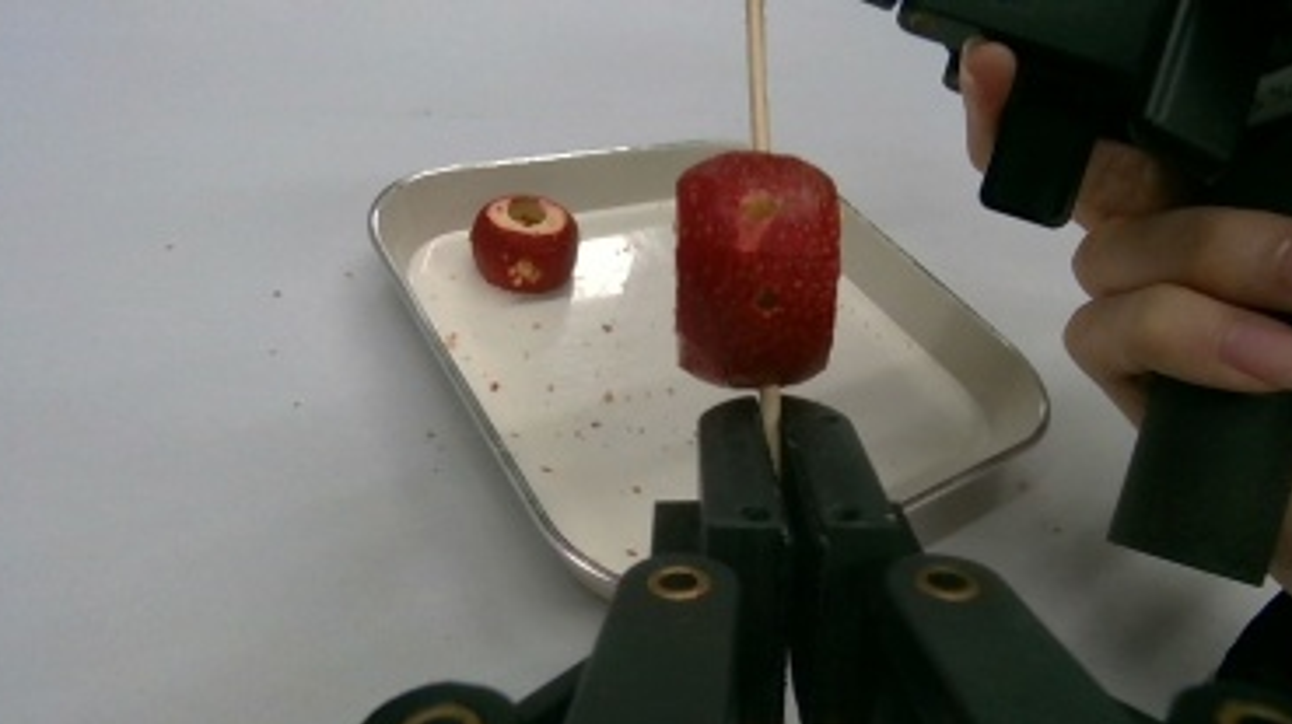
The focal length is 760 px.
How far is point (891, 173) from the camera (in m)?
0.329
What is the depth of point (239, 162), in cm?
22.7
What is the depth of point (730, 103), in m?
0.338
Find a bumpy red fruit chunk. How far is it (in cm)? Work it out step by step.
Location: (754, 267)
Edges: (758, 152), (758, 386)
Apparent size = 386 - 152 = 234 px
Real size ~ 2.6 cm
Distance from the camera = focal length * real size / apparent size = 760 * 2.6 / 234 = 8.4 cm
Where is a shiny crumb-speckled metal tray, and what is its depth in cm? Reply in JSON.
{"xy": [971, 375], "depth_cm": 22.7}
